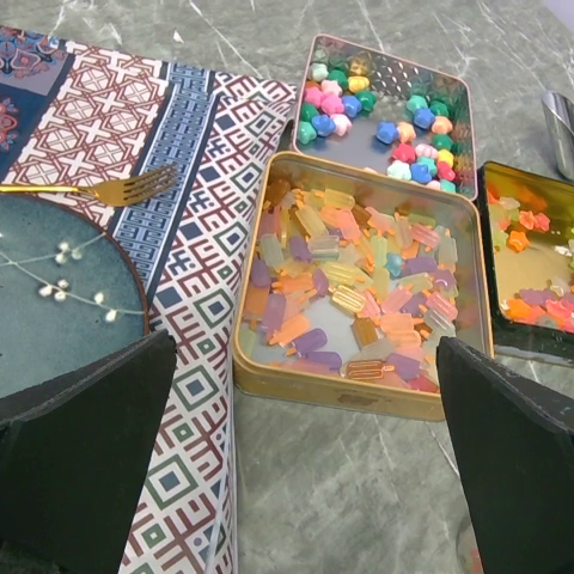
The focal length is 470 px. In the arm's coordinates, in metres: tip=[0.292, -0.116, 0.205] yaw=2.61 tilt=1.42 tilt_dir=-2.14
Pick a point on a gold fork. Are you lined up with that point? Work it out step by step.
Gold fork: at (118, 191)
Spot straight below the gripper: (244, 458)
Gap right in the image ≈ -0.122 m
Gap up in the image ≈ 0.195 m
Image right, in the arm's axes = (cos(yaw), sin(yaw)) = (cos(2.61), sin(2.61)) = (-0.862, 0.507)
Image up, in the arm's axes = (-sin(yaw), cos(yaw)) = (-0.507, -0.862)
Move = gap right × image right + gap up × image up = -0.122 × (-0.862, 0.507) + 0.195 × (-0.507, -0.862) = (0.006, -0.230) m
Goal = tip + move = (0.292, -0.116) + (0.006, -0.230) = (0.298, -0.346) m
Distance to move = √(0.006² + (-0.230)²) = 0.230 m
Lined up (within 0.02 m)? 0.230 ≥ 0.02, so no
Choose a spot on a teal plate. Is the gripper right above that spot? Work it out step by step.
Teal plate: at (44, 293)
Spot straight below the gripper: (244, 458)
Gap right in the image ≈ -0.146 m
Gap up in the image ≈ 0.095 m
Image right, in the arm's axes = (cos(yaw), sin(yaw)) = (cos(2.61), sin(2.61)) = (-0.862, 0.507)
Image up, in the arm's axes = (-sin(yaw), cos(yaw)) = (-0.507, -0.862)
Move = gap right × image right + gap up × image up = -0.146 × (-0.862, 0.507) + 0.095 × (-0.507, -0.862) = (0.078, -0.156) m
Goal = tip + move = (0.292, -0.116) + (0.078, -0.156) = (0.370, -0.272) m
Distance to move = √(0.078² + (-0.156)²) = 0.174 m
Lined up (within 0.02 m)? 0.174 ≥ 0.02, so no
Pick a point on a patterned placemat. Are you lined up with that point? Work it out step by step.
Patterned placemat: at (68, 113)
Spot straight below the gripper: (244, 458)
Gap right in the image ≈ -0.181 m
Gap up in the image ≈ 0.270 m
Image right, in the arm's axes = (cos(yaw), sin(yaw)) = (cos(2.61), sin(2.61)) = (-0.862, 0.507)
Image up, in the arm's axes = (-sin(yaw), cos(yaw)) = (-0.507, -0.862)
Move = gap right × image right + gap up × image up = -0.181 × (-0.862, 0.507) + 0.270 × (-0.507, -0.862) = (0.019, -0.325) m
Goal = tip + move = (0.292, -0.116) + (0.019, -0.325) = (0.311, -0.441) m
Distance to move = √(0.019² + (-0.325)²) = 0.326 m
Lined up (within 0.02 m)? 0.326 ≥ 0.02, so no
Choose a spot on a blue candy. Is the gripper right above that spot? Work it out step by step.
Blue candy: at (323, 124)
Spot straight below the gripper: (244, 458)
Gap right in the image ≈ 0.042 m
Gap up in the image ≈ 0.304 m
Image right, in the arm's axes = (cos(yaw), sin(yaw)) = (cos(2.61), sin(2.61)) = (-0.862, 0.507)
Image up, in the arm's axes = (-sin(yaw), cos(yaw)) = (-0.507, -0.862)
Move = gap right × image right + gap up × image up = 0.042 × (-0.862, 0.507) + 0.304 × (-0.507, -0.862) = (-0.190, -0.241) m
Goal = tip + move = (0.292, -0.116) + (-0.190, -0.241) = (0.102, -0.357) m
Distance to move = √((-0.190)² + (-0.241)²) = 0.307 m
Lined up (within 0.02 m)? 0.307 ≥ 0.02, so no
